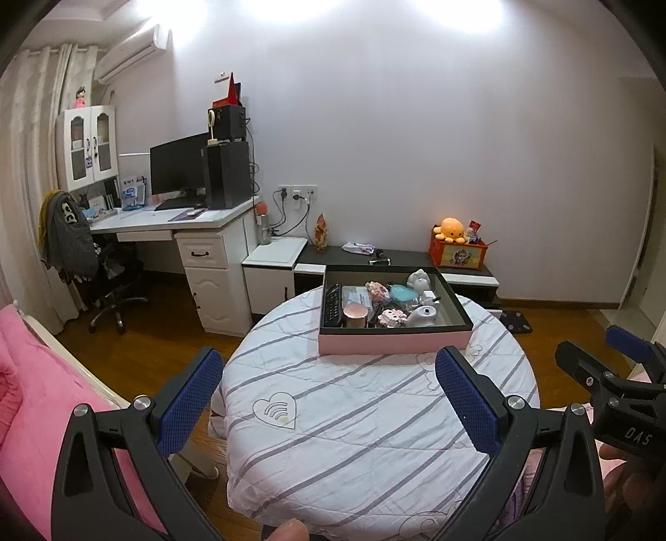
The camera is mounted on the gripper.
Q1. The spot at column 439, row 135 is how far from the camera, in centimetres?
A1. Maybe 123.9 centimetres.

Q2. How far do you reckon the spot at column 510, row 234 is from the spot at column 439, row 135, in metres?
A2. Just about 0.841 metres.

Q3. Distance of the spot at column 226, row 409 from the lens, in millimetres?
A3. Depth: 330 millimetres.

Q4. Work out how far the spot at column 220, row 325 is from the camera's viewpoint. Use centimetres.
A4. About 143.2 centimetres from the camera.

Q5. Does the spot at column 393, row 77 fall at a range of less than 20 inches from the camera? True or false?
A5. False.

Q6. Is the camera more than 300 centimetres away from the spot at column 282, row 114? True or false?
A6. False.

